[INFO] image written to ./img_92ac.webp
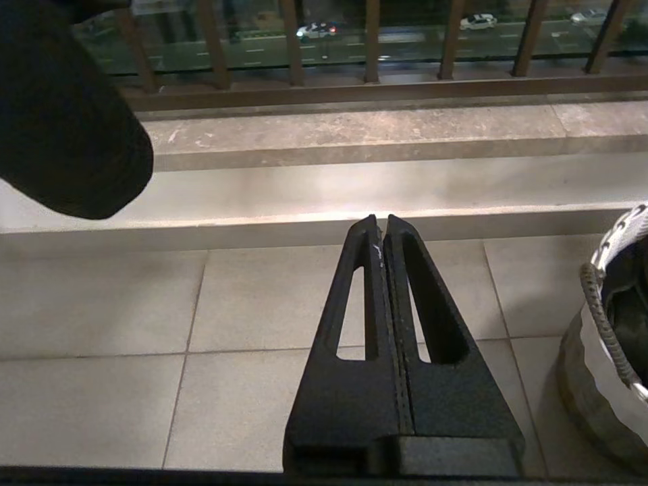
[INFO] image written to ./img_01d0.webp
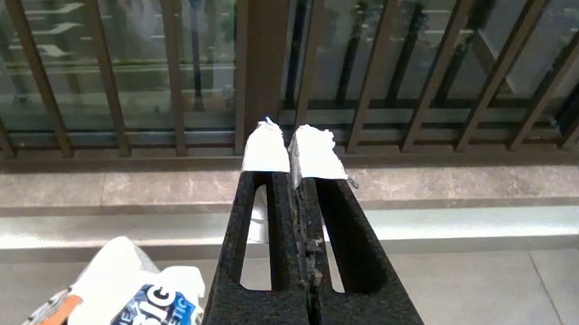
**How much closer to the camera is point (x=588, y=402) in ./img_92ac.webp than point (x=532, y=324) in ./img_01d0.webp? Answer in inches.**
26.1 inches

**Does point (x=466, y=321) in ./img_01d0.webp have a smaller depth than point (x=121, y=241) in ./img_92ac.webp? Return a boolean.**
False

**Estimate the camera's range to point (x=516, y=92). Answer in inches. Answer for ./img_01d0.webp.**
41.2 inches

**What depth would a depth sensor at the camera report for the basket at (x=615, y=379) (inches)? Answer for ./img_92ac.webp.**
17.4 inches

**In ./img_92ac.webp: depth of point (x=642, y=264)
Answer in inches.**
20.5 inches

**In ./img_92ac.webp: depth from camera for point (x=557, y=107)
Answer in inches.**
29.6 inches

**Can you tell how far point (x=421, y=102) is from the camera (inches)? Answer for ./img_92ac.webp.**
30.0 inches

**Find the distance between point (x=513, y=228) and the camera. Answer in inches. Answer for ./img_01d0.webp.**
50.1 inches

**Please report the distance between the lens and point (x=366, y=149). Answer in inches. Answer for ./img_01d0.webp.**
43.6 inches

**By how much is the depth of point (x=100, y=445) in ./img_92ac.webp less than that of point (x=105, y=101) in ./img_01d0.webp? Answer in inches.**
10.5 inches

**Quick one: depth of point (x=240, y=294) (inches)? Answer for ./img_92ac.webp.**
34.5 inches

